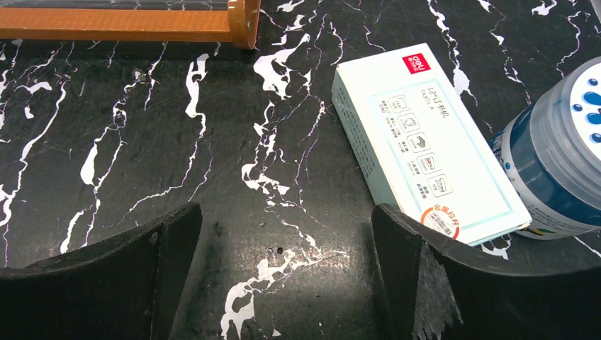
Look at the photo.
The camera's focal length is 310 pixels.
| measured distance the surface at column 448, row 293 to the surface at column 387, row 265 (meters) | 0.052 |
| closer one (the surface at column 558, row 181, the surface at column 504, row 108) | surface at column 558, row 181 |
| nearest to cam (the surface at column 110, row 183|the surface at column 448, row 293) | surface at column 448, row 293 |
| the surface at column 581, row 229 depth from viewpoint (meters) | 0.137 |
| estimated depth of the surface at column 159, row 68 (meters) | 0.214 |
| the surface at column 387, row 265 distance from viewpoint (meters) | 0.127 |
